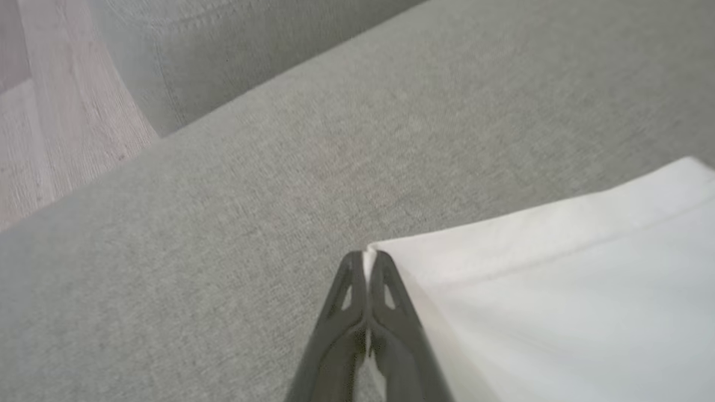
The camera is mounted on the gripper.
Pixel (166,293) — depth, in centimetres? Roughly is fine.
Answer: 14
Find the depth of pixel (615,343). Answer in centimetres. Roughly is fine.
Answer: 11
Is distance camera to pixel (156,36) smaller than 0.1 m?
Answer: No.
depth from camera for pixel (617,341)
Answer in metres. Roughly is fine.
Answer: 0.11
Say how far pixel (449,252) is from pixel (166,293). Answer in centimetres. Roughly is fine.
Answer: 11
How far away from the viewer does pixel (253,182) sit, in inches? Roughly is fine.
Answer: 6
